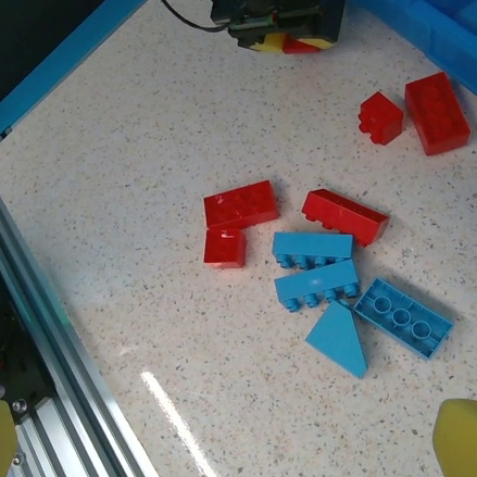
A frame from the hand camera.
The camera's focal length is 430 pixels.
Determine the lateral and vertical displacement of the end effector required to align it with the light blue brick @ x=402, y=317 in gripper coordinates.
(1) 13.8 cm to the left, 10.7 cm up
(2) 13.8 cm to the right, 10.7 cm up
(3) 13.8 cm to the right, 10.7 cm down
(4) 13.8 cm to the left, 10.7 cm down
(3)
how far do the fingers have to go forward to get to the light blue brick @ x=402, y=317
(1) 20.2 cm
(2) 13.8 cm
(1)
